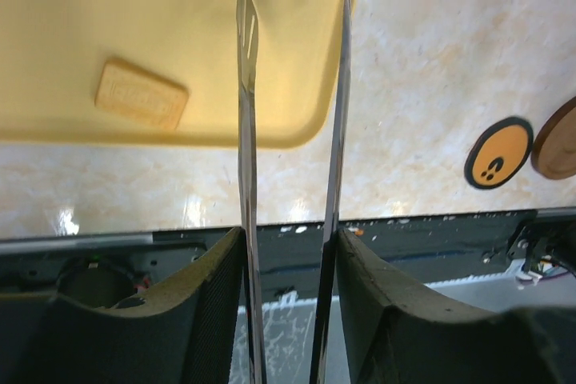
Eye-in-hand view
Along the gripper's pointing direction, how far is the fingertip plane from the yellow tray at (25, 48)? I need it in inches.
5in.
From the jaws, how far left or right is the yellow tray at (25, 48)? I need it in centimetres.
Left by 17cm.
